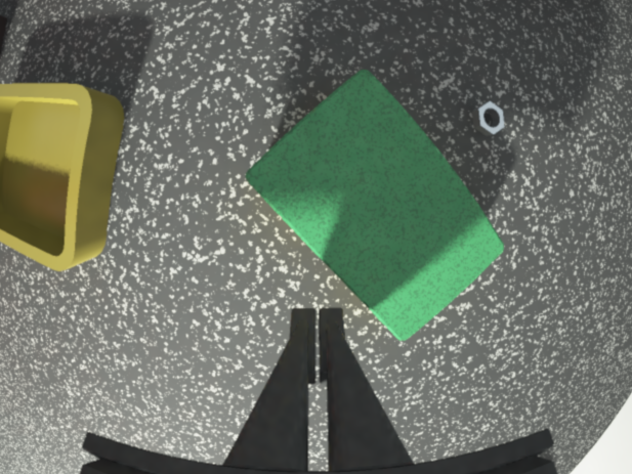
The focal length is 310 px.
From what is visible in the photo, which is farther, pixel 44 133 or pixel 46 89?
pixel 44 133

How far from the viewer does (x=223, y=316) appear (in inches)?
5.27

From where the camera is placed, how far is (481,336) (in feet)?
0.450

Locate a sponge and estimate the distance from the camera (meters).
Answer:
(378,205), 0.099 meters

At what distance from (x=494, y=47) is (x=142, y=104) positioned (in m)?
0.166

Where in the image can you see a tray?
(43, 169)

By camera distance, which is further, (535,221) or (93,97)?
(535,221)

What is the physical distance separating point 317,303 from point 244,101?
0.301 ft

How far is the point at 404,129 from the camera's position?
0.094m

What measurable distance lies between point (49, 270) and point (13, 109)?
4.06 inches

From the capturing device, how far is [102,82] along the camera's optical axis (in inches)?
4.36

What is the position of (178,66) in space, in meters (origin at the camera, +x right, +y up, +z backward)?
(-0.061, 0.076, -0.111)

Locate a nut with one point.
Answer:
(495, 119)

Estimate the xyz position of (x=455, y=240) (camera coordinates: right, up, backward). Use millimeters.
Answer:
(50, -1, -101)

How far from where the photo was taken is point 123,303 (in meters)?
0.133

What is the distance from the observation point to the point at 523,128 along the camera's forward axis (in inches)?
4.58

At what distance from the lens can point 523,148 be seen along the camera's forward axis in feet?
0.388

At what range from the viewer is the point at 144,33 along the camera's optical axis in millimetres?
106

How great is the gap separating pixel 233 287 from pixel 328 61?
0.105 meters
